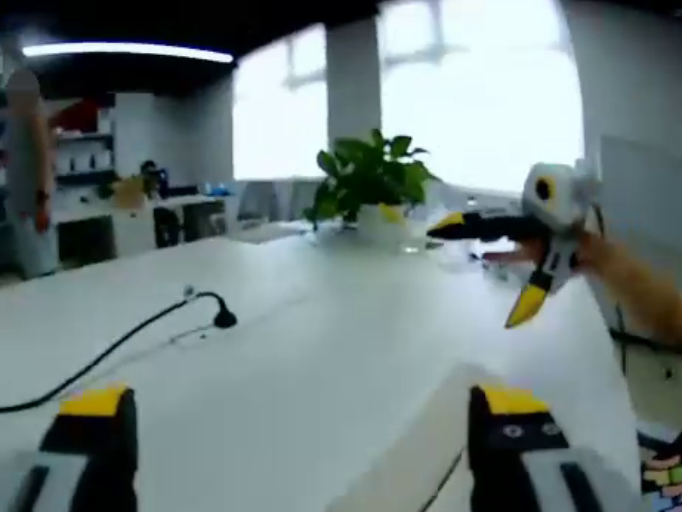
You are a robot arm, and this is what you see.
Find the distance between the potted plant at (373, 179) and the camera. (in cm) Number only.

96.0

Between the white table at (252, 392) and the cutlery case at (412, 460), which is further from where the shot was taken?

white table

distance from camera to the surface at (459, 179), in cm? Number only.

237.3

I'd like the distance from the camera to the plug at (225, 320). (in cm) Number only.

44.3

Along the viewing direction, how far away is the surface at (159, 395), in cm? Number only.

27.6

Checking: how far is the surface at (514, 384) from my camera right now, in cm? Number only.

31.9

